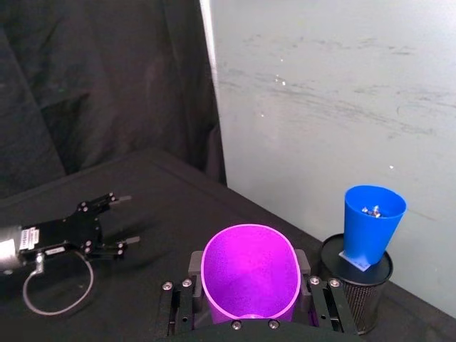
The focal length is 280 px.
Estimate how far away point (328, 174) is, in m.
0.77
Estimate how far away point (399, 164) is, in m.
0.60
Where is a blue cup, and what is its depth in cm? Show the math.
Pixel: (368, 233)
Edge pixels: (373, 264), (375, 186)
Size in pixels = √((375 − 373)² + (264 − 186)²) = 78 px
True size ≈ 9.2 cm
Distance from the camera = focal length × true size ÷ size in pixels = 280 × 9.2 ÷ 78 = 33.0 cm
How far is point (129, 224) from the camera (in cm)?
57.9
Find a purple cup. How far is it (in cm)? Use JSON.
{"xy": [251, 273], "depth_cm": 17.0}
